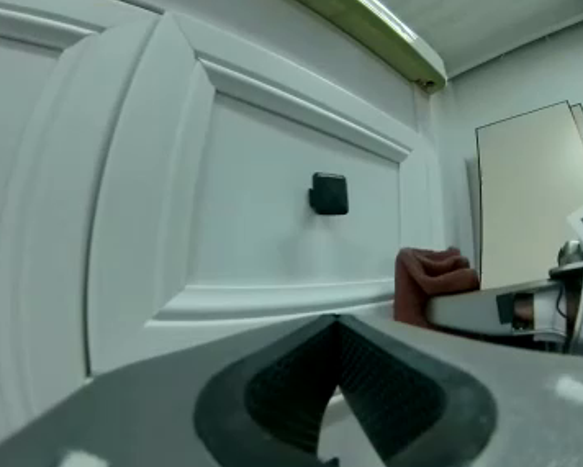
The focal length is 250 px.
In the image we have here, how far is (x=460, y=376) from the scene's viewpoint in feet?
0.184

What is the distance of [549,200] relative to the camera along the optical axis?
3.896 ft

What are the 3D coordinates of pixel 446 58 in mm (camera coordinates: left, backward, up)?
(-1747, -2025, 1985)

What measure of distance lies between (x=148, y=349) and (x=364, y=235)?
0.580ft

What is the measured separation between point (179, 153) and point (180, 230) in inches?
1.74

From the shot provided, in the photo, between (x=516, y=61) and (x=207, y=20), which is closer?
(x=207, y=20)

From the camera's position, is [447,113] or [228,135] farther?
[447,113]

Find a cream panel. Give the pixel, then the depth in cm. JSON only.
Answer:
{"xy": [524, 199], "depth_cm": 134.2}

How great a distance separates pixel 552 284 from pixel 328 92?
0.219m

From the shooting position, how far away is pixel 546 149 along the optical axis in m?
1.211

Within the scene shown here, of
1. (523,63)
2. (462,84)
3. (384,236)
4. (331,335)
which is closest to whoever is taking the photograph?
(331,335)

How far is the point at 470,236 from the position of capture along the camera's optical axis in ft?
6.384

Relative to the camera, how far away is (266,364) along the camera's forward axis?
75mm

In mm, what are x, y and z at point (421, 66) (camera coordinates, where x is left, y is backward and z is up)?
(-170, -251, 221)

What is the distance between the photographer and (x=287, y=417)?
3.16 inches

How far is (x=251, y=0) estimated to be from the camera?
0.524 ft

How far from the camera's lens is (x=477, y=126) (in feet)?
6.194

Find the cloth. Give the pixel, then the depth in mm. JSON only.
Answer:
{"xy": [428, 277], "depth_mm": 169}

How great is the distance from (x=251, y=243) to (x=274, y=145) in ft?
0.234
